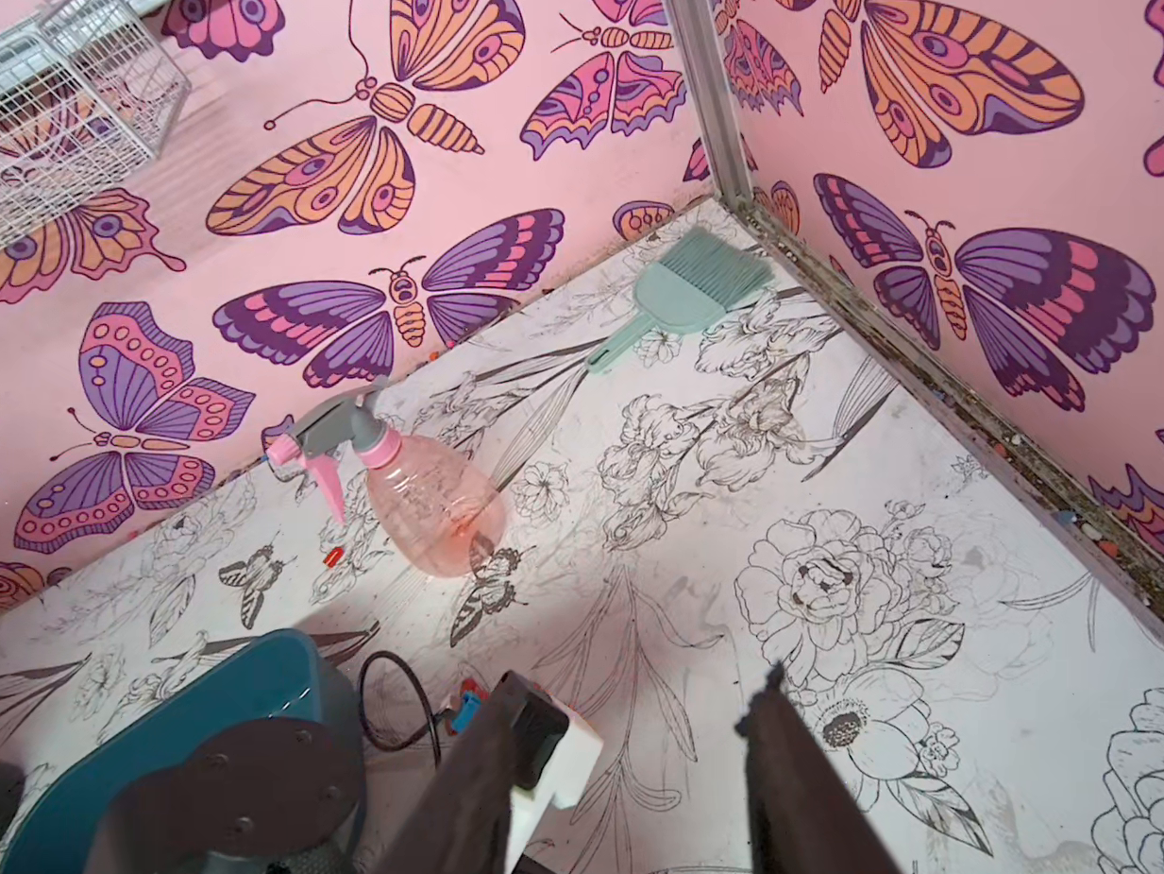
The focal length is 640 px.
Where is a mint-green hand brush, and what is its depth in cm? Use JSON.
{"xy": [706, 275], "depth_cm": 64.2}
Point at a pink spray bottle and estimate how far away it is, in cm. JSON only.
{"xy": [435, 500], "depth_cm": 48.1}
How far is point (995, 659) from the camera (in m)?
0.362
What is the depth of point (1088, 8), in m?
0.271
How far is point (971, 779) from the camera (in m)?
0.333
